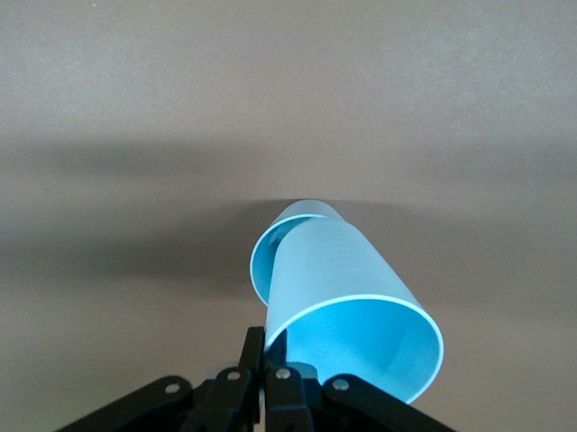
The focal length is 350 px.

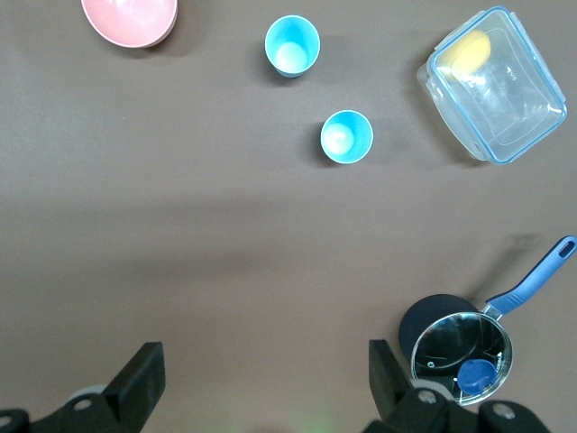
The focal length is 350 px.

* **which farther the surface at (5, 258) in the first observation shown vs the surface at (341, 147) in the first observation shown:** the surface at (5, 258) in the first observation shown
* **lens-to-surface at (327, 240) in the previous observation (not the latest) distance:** 17.4 cm
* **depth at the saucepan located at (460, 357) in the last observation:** 57.2 cm
